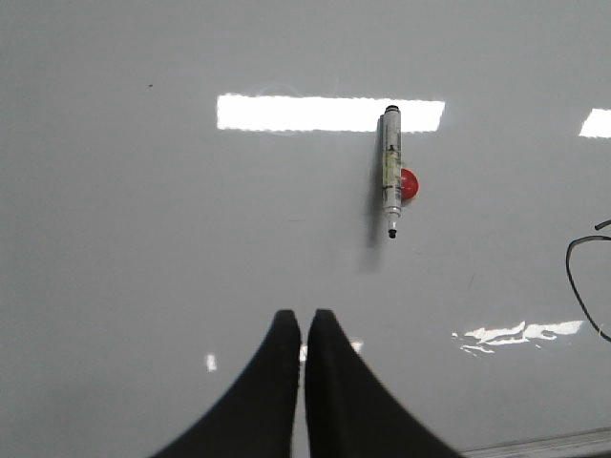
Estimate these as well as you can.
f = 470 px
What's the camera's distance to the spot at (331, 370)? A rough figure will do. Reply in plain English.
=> Along the camera's viewing axis, the spot at (331, 370) is 3in out.
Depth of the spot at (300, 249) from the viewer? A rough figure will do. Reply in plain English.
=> The camera sees the spot at (300, 249) at a depth of 15in.
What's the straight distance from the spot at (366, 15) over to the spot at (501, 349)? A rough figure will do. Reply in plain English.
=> The estimated distance from the spot at (501, 349) to the spot at (366, 15) is 13in.
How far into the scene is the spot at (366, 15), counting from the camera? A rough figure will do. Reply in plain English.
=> The spot at (366, 15) is at a depth of 18in.
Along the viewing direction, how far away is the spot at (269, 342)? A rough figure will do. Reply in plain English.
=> Seen from the camera, the spot at (269, 342) lies at a depth of 4in.
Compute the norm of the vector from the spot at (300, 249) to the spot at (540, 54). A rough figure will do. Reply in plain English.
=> The vector from the spot at (300, 249) to the spot at (540, 54) has a length of 14in.
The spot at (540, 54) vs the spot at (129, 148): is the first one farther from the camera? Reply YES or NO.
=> YES
